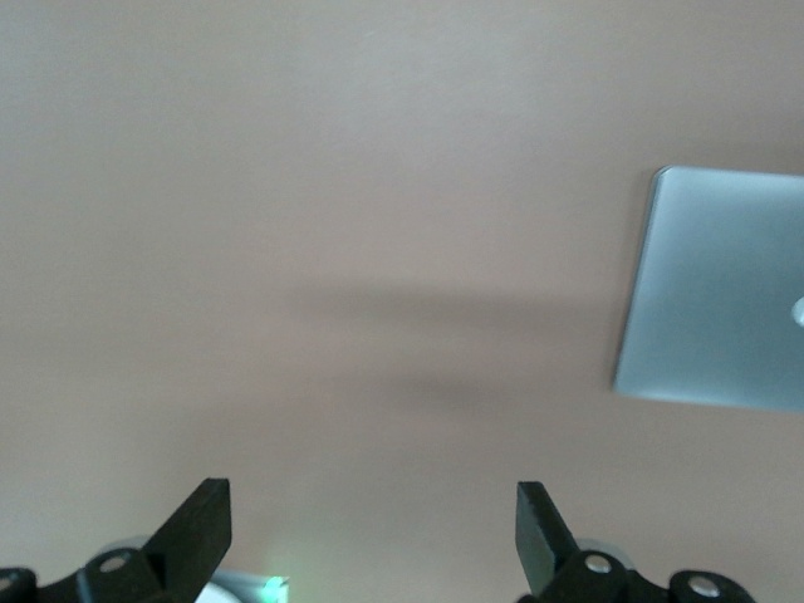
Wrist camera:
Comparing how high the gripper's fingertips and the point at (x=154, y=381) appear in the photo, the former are lower.
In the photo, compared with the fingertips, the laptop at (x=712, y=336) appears higher.
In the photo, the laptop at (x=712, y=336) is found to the right of the gripper.
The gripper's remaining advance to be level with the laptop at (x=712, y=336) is 10.9 in.
